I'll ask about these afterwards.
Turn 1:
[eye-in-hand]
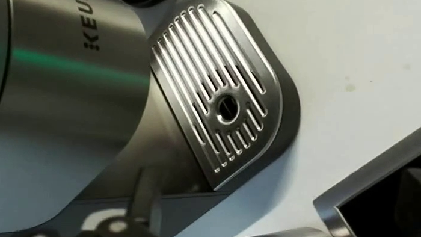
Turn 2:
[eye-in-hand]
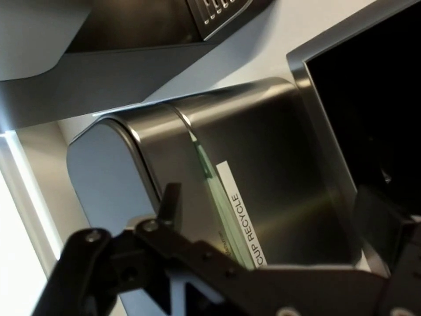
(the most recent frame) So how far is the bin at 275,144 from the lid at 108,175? about 0.155 metres
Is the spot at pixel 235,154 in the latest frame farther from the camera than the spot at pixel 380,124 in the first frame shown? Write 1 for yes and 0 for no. 0
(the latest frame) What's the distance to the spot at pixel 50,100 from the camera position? about 0.365 metres
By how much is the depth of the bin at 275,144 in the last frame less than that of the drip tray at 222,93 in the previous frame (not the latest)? 0.139 metres
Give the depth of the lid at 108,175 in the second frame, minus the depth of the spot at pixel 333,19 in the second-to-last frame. -0.187 metres
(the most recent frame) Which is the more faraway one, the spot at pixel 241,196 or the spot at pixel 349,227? the spot at pixel 349,227
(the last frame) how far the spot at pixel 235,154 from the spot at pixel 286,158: about 0.072 metres
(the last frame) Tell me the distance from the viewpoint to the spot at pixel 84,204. about 0.281 metres
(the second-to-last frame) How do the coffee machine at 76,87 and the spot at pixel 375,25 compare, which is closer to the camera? the coffee machine at 76,87
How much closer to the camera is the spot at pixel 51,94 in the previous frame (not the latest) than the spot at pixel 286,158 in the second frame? 0.082 metres
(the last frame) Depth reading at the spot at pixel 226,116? about 0.270 metres
